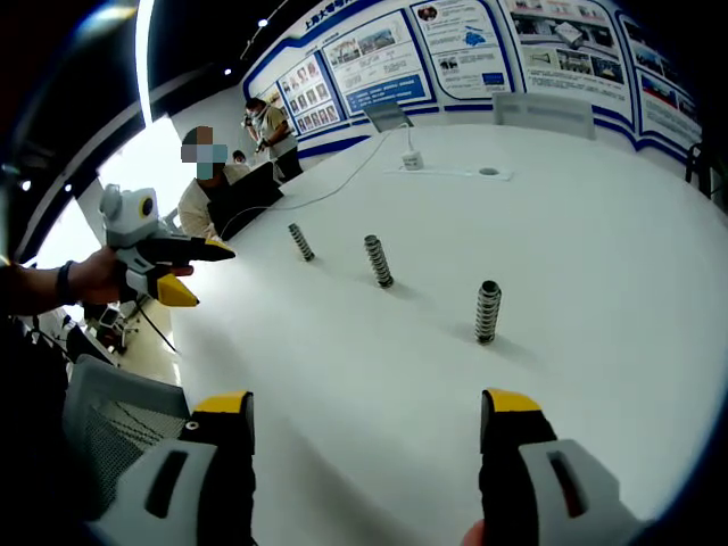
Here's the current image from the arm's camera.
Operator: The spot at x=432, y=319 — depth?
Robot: 20.3 cm
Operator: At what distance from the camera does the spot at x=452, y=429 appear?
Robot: 13.1 cm
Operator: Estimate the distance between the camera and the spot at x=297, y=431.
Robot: 15.9 cm
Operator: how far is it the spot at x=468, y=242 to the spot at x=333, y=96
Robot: 304.1 cm
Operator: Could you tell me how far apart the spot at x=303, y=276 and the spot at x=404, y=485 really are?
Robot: 26.6 cm
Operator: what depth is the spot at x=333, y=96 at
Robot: 225.9 cm
